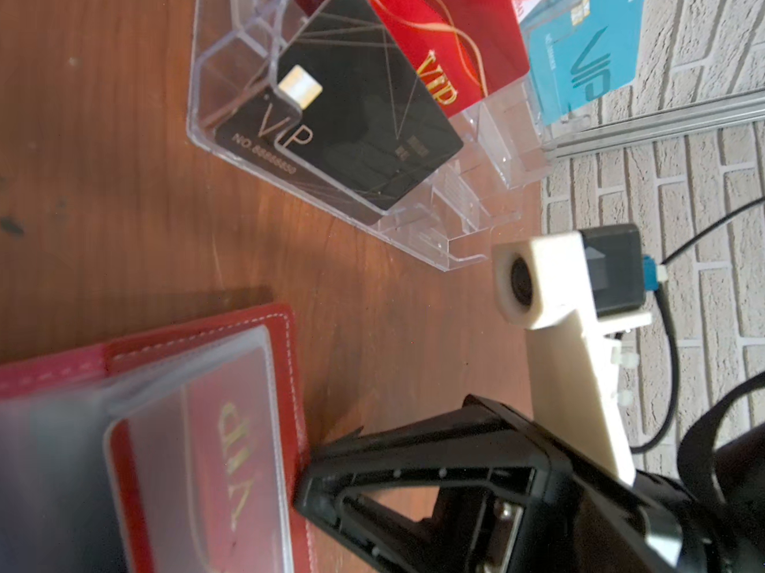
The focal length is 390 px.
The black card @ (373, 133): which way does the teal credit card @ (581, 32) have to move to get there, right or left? left
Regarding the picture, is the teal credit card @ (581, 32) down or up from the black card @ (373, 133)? up
